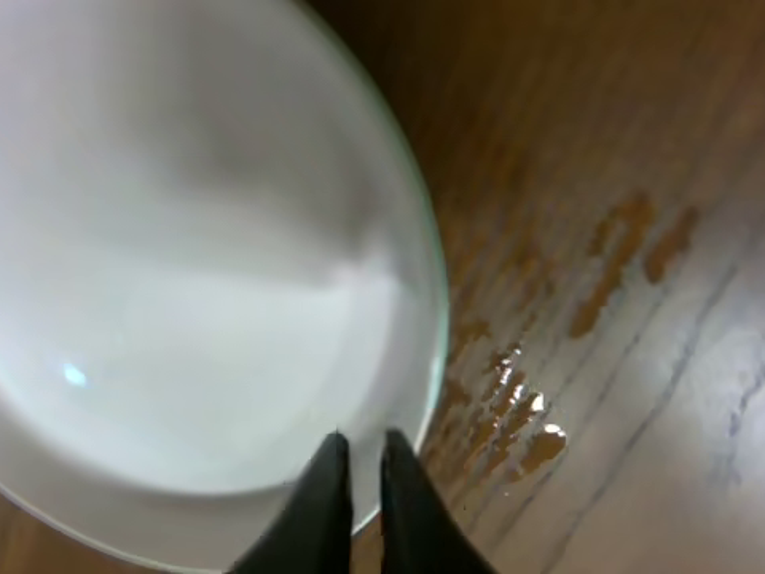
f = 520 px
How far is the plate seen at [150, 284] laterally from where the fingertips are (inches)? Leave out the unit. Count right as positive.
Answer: -2.5
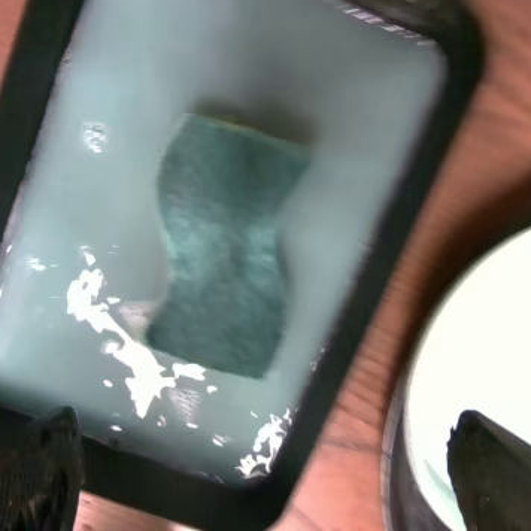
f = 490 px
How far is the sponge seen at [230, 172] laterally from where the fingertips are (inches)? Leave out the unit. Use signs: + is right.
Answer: -0.6
